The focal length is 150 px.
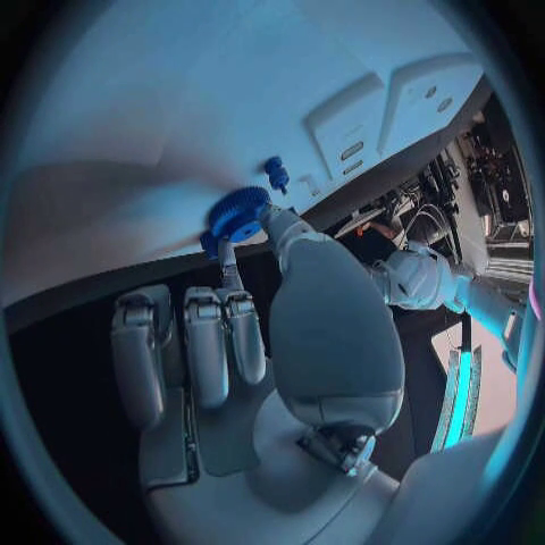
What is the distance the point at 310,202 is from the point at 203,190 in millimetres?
171

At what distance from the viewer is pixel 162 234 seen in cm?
10.6

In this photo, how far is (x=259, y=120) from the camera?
0.209ft

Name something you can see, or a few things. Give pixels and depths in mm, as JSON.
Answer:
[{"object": "gear", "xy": [240, 212], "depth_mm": 120}]

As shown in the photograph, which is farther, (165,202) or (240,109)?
(165,202)

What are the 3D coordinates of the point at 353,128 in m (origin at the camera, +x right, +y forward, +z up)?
(0.062, 0.082, 0.083)

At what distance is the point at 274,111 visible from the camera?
2.43 inches

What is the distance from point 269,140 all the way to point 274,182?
24 millimetres

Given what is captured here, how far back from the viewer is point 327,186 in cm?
18.7

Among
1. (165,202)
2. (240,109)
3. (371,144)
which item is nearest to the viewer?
(240,109)

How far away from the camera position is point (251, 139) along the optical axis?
7.3 cm

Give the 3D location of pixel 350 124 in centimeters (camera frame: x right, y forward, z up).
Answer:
(5.6, 7.7, 8.1)

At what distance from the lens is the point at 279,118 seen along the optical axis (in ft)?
0.220

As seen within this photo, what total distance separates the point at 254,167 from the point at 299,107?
44 mm

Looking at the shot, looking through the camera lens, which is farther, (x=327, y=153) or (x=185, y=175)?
(x=327, y=153)

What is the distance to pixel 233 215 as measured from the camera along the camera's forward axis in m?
0.120

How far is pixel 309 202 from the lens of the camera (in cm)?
21.6

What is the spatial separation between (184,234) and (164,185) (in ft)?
0.195
